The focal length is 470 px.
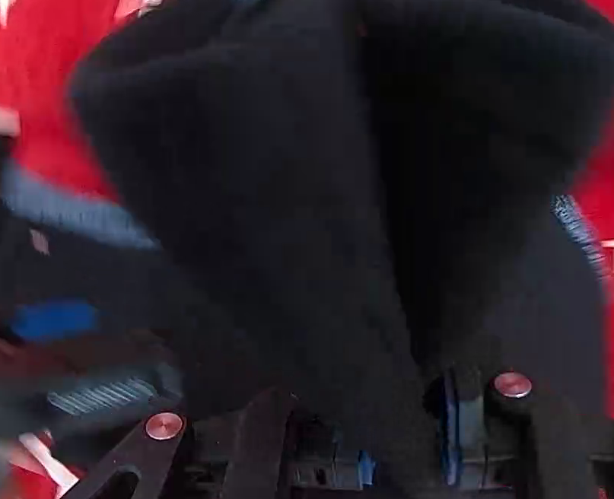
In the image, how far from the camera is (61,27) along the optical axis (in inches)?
14.86

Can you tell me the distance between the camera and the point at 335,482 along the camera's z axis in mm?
79

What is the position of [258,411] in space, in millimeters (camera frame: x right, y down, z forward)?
(-10, 30, 84)

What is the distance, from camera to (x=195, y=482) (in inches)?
3.06

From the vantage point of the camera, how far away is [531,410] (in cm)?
7.1

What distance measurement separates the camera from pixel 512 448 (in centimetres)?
7.0

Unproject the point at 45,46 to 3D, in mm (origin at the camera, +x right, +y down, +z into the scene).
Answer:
(-286, -192, 404)

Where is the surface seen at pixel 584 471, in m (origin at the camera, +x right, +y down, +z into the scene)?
(0.037, 0.034, 0.054)

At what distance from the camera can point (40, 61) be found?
422 mm

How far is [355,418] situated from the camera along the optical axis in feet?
0.244

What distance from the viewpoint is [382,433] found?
0.252 feet

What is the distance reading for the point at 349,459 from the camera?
0.078 m
